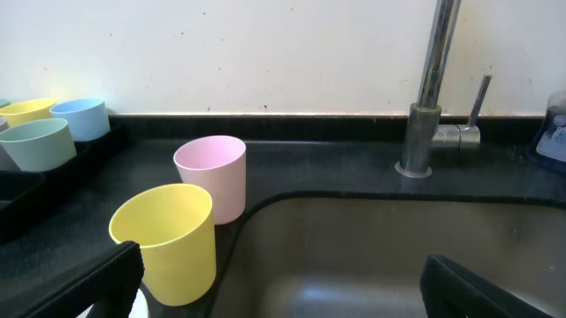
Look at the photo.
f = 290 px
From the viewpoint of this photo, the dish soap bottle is 40.6 cm away.
